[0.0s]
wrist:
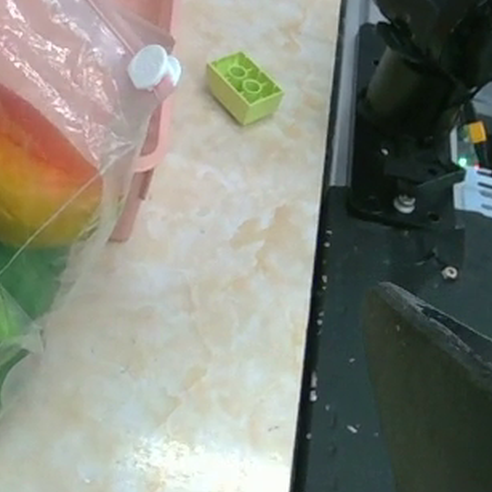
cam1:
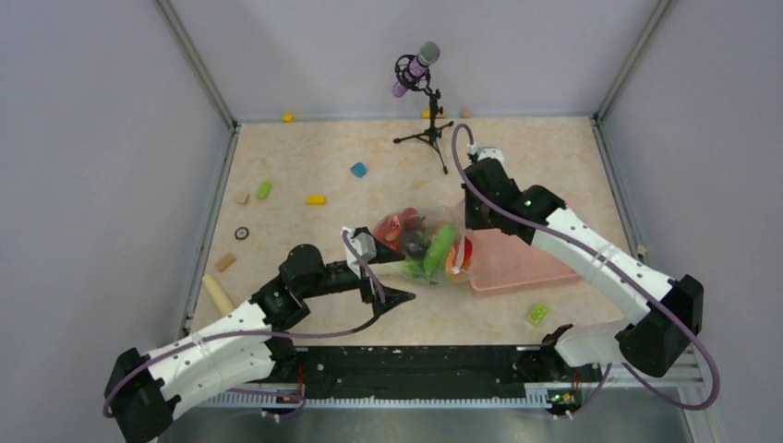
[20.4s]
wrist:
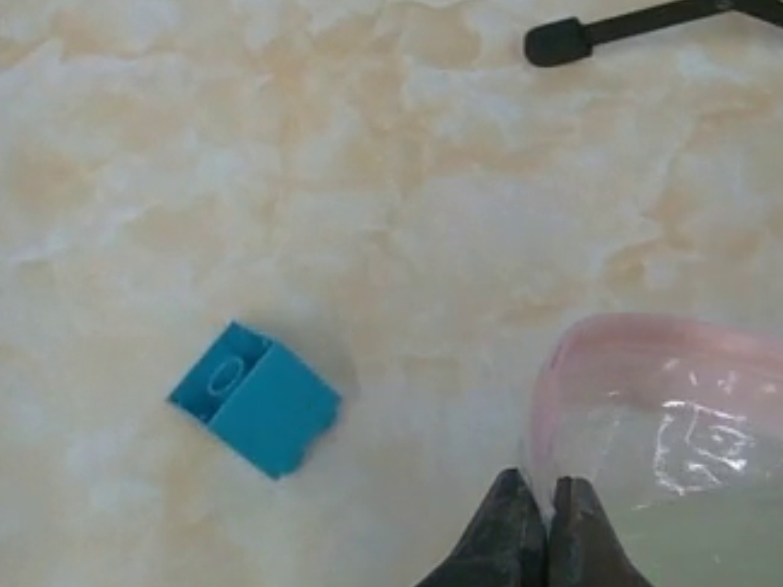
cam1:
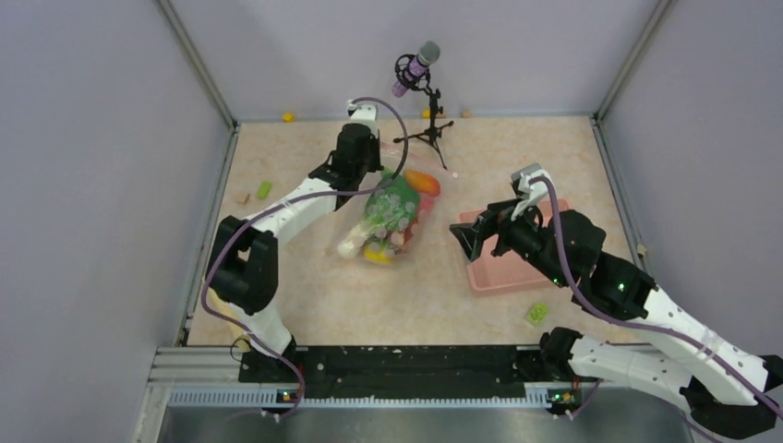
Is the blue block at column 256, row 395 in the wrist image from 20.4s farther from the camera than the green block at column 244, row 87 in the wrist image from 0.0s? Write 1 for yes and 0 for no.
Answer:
0
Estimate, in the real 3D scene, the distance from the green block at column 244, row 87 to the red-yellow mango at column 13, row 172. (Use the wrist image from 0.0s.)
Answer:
257 mm.
